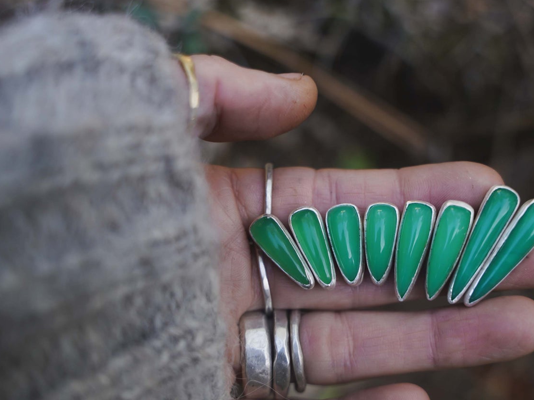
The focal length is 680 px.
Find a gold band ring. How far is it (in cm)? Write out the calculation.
Pixel: (191, 88)
Opposite edges: (185, 55), (193, 129)
Span in the image = sqrt((193 - 185)^2 + (129 - 55)^2) = 74 px
Physical span: about 1.7 cm
Depth = focal length * physical span / span in the image = 680 * 1.7 / 74 = 15.6 cm
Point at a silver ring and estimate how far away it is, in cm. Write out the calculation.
Pixel: (255, 355)
Opposite edges: (253, 311), (257, 398)
Span in the image = sqrt((257 - 253)^2 + (398 - 311)^2) = 87 px
Physical span: about 2.2 cm
Depth = focal length * physical span / span in the image = 680 * 2.2 / 87 = 17.2 cm
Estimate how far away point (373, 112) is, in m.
0.243
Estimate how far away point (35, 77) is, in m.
0.136
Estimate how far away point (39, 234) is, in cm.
13.1
